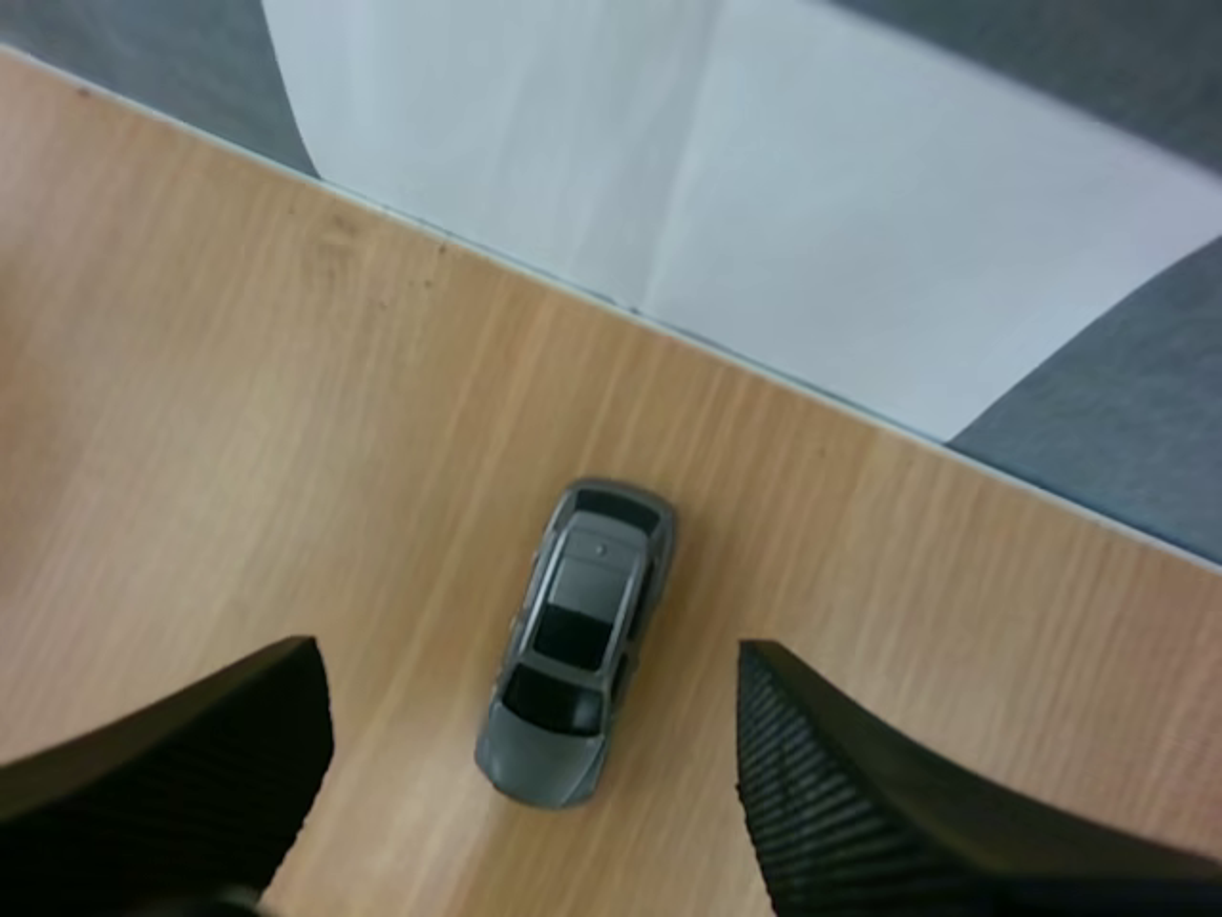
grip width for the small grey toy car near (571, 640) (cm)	2.5
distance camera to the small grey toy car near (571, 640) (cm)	14.0
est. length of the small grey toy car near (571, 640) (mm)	66
